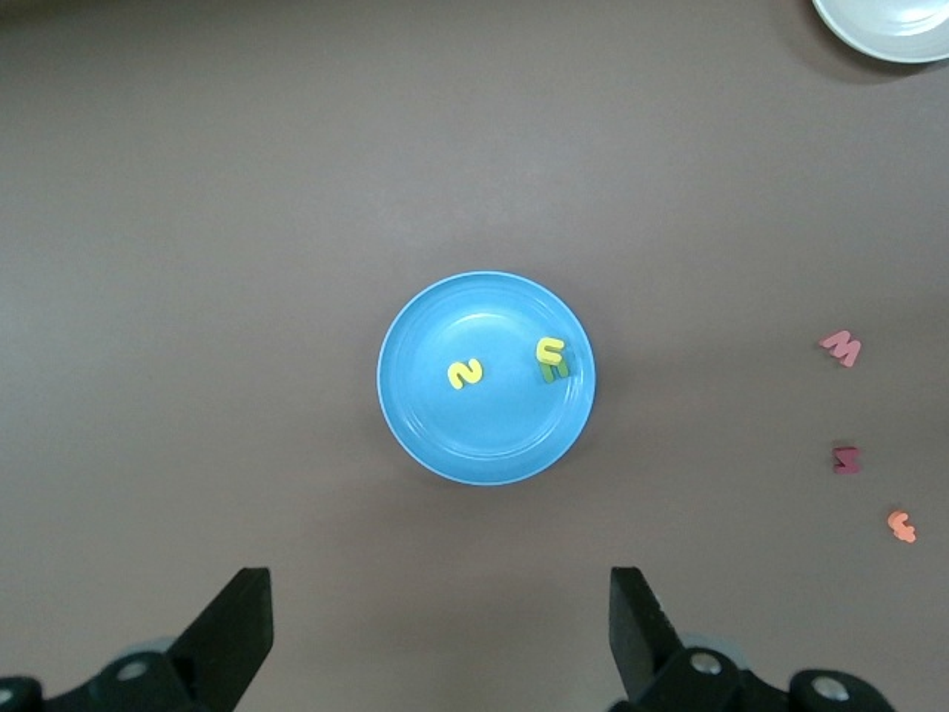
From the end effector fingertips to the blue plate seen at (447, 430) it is thirty-eight centimetres.
